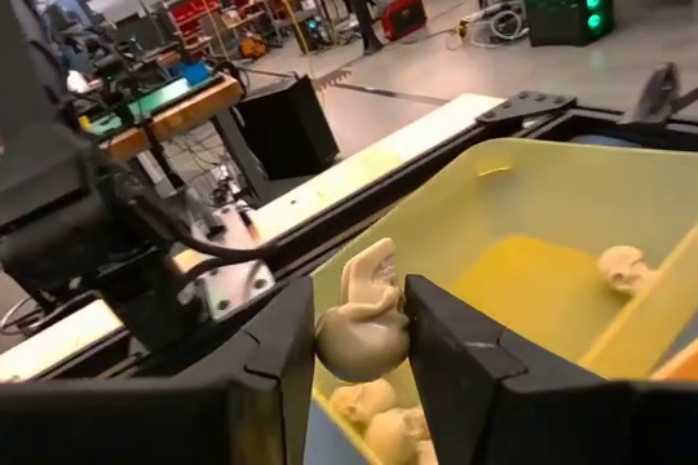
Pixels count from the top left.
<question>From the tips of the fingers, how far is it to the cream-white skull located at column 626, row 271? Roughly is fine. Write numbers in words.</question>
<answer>one hundred seventy millimetres</answer>
